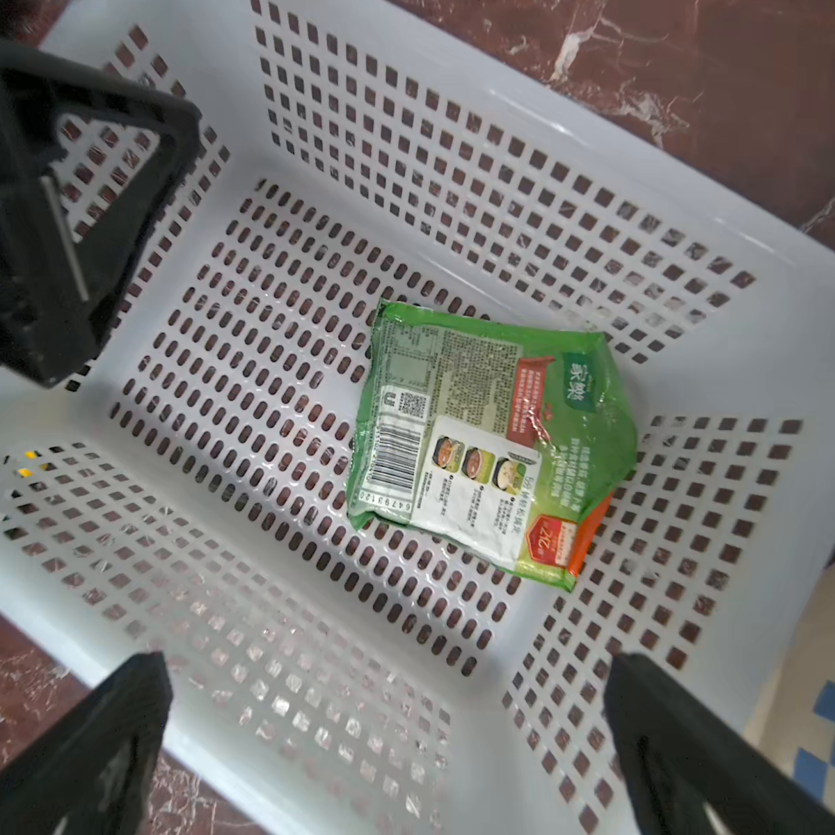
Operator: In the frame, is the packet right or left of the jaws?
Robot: right
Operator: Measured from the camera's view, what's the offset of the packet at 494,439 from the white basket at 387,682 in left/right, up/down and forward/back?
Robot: right by 2.4 inches, up by 4.4 inches, forward by 1.1 inches
